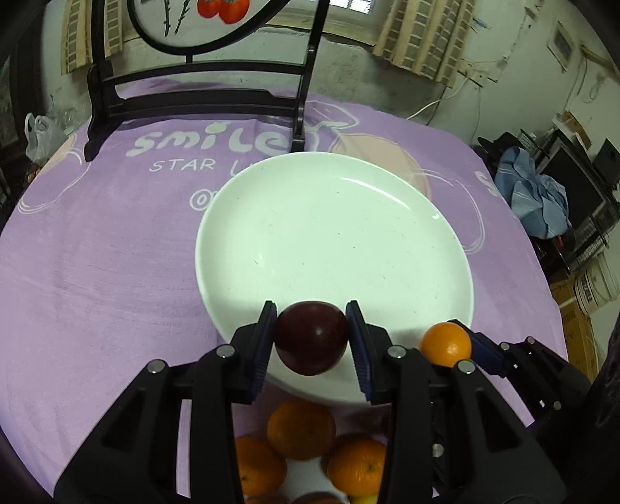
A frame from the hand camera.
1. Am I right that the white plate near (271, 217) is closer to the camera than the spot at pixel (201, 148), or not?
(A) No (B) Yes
(B)
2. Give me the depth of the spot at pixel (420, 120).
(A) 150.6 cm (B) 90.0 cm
(B)
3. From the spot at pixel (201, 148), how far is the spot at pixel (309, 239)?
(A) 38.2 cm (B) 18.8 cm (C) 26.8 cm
(B)
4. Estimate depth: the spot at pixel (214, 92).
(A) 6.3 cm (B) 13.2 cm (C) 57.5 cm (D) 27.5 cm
(D)
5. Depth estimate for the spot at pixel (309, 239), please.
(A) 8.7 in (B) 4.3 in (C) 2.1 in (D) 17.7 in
(A)
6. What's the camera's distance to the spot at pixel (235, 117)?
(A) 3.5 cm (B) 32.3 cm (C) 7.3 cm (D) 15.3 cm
(B)
